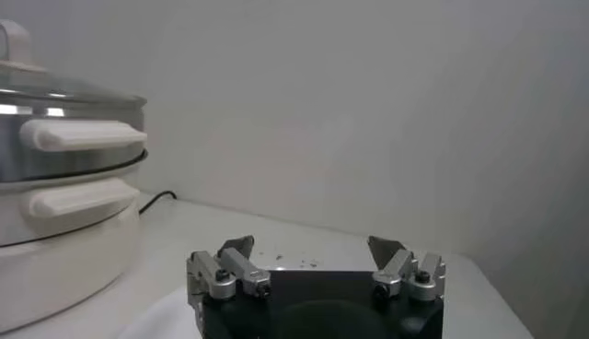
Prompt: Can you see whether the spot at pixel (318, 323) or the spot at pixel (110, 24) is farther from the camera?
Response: The spot at pixel (110, 24).

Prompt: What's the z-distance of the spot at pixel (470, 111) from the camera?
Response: Approx. 0.520 meters.

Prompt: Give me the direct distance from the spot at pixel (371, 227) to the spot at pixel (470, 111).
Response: Approx. 0.276 meters.

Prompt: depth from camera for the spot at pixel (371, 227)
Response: Approx. 0.597 meters.

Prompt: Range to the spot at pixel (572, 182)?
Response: Approx. 0.508 meters.

